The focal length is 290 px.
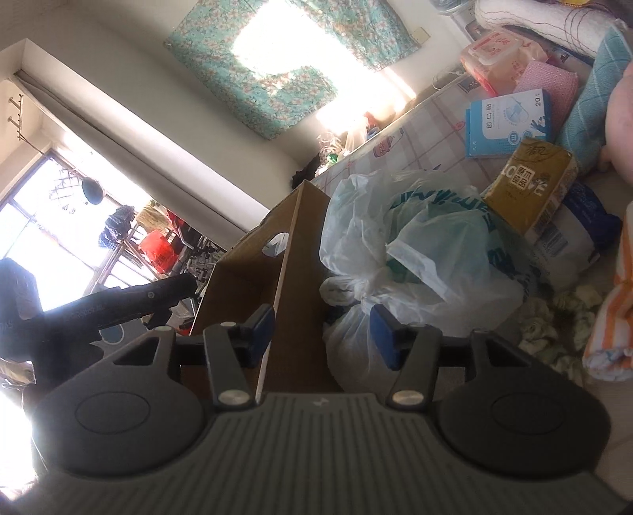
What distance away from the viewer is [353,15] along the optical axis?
4.344 ft

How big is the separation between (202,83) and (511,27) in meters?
2.00

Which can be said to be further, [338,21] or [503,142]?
[338,21]

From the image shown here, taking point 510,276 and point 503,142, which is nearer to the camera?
point 510,276

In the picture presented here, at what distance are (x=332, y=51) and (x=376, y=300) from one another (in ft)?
5.80

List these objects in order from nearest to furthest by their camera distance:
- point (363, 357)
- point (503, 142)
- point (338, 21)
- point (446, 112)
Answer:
point (363, 357) → point (503, 142) → point (446, 112) → point (338, 21)

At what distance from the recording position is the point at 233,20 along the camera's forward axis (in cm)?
140.6

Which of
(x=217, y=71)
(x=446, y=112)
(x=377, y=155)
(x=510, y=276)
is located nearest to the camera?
(x=510, y=276)

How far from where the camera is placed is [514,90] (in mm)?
285

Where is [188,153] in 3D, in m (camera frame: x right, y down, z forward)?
(-0.772, -0.509, 1.531)

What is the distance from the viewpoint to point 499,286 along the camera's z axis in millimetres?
174

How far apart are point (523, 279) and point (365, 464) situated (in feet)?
0.64

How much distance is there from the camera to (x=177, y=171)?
1.63 metres

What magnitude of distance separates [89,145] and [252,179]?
1.12 meters

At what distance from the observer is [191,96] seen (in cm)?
170.5

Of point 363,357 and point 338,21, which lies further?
point 338,21

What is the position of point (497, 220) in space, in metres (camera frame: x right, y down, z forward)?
(0.137, -0.016, 0.202)

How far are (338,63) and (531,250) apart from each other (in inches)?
69.86

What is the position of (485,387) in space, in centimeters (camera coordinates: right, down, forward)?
(3.8, 3.4, 5.5)

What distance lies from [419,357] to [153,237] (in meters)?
2.49

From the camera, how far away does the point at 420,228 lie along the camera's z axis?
0.20 m

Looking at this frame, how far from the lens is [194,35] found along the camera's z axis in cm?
147.7

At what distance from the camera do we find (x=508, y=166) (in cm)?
20.2
